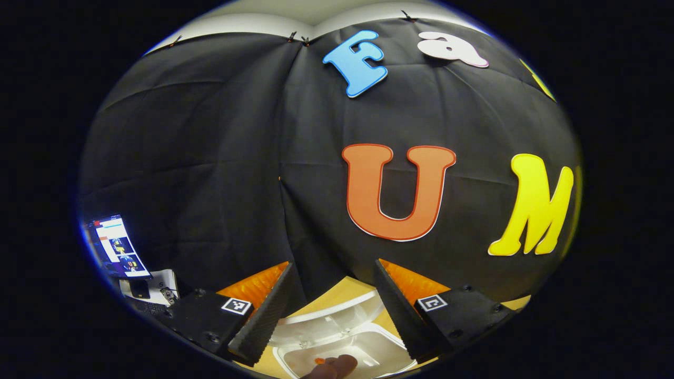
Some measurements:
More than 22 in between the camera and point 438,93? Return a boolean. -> false
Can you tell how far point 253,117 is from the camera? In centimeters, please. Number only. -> 49.9
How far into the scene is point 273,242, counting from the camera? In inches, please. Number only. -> 23.5
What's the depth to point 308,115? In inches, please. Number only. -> 21.6
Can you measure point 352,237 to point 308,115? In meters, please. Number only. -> 0.503
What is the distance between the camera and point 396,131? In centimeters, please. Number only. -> 40.8
